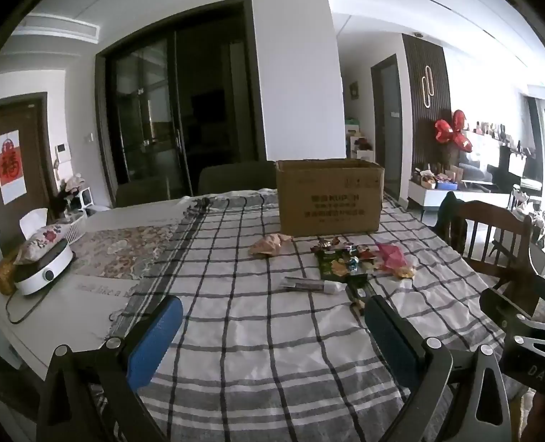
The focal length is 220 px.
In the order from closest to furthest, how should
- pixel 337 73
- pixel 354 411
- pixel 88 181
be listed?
pixel 354 411 < pixel 337 73 < pixel 88 181

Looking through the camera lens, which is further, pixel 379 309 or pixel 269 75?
pixel 269 75

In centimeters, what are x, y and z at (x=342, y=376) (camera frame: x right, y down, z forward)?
(7.5, 16.5, 18.3)

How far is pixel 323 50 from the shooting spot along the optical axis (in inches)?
48.45

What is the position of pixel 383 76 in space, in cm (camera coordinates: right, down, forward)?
(172.4, -230.1, 258.0)

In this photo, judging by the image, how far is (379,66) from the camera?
2.507 m

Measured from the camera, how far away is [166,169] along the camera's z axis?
1.747 meters

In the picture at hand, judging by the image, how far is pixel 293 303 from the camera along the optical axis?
0.301 metres

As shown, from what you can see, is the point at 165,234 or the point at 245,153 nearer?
the point at 165,234

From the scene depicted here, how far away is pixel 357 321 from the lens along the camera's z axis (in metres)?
0.253

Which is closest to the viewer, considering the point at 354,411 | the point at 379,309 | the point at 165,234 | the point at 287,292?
the point at 379,309

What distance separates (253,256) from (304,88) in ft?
4.621

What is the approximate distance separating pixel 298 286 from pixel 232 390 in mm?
185

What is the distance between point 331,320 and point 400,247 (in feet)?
0.808

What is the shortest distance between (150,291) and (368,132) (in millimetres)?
4037

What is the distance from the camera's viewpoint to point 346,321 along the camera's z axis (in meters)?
0.256

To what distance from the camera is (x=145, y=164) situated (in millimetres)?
1728

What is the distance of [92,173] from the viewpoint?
161.7 centimetres

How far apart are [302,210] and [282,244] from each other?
81 millimetres

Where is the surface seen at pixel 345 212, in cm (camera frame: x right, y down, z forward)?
(15.5, -2.0, 45.5)

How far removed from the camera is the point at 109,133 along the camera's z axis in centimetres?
155.9

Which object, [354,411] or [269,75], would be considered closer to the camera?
[354,411]

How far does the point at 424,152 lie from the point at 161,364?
2.968 m
